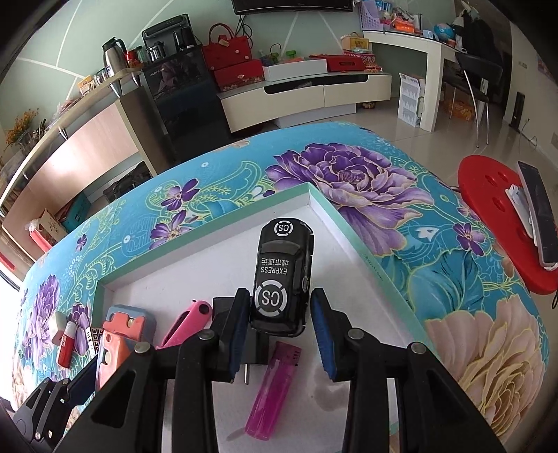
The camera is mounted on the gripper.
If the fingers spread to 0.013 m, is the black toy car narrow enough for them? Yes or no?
no

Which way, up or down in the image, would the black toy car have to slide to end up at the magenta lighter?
down

